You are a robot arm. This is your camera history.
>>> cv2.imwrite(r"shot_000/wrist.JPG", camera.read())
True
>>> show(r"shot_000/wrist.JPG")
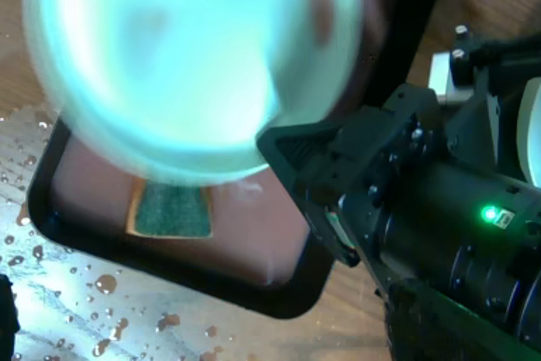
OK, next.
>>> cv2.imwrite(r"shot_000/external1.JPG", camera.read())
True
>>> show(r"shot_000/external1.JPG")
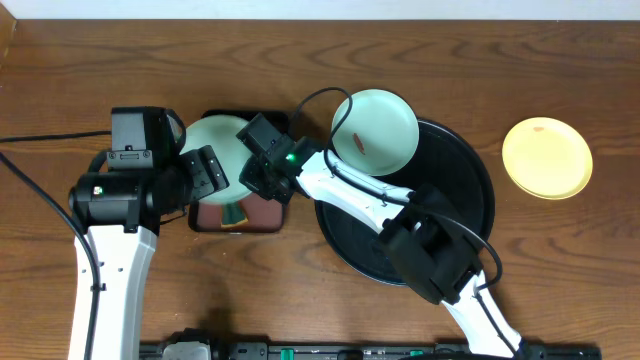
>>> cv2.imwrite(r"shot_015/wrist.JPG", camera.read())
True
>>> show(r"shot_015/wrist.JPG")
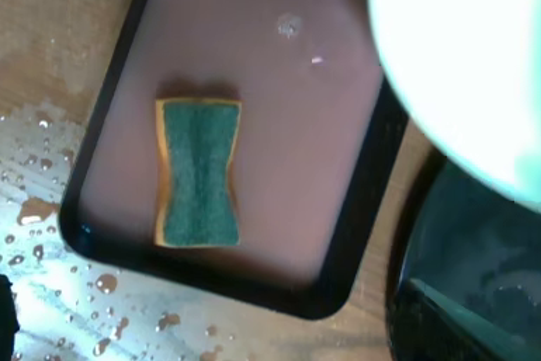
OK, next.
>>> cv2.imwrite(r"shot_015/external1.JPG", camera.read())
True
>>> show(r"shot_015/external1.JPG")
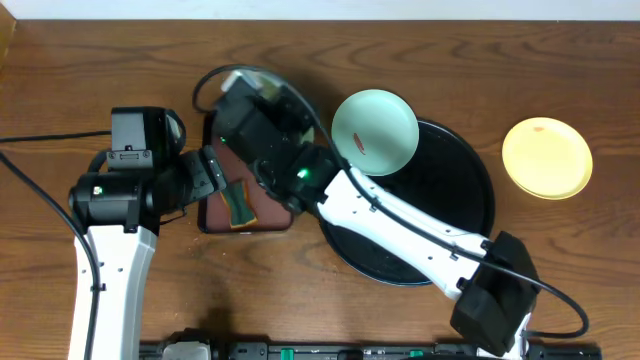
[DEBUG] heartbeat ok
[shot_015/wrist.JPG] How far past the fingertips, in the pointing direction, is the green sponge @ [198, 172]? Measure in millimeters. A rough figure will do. 172 millimeters
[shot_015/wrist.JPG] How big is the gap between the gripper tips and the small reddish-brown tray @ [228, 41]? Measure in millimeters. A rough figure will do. 232 millimeters
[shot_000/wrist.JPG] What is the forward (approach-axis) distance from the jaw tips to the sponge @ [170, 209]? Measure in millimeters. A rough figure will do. 168 millimeters
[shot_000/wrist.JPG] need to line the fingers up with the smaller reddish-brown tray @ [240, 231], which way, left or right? right
